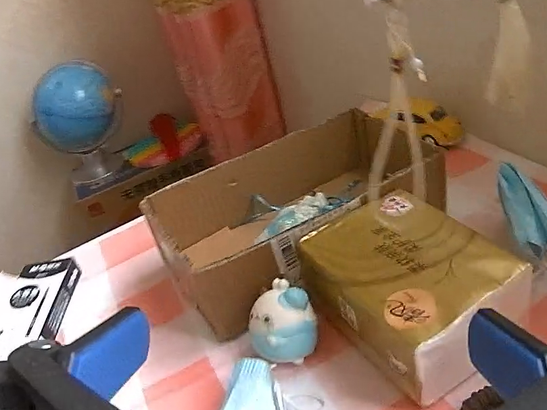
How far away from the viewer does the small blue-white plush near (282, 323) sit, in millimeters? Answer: 310
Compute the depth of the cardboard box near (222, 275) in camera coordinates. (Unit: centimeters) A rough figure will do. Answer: 33
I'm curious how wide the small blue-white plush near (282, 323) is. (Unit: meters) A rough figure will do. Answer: 0.04
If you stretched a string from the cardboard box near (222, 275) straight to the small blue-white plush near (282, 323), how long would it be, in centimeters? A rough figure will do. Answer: 5
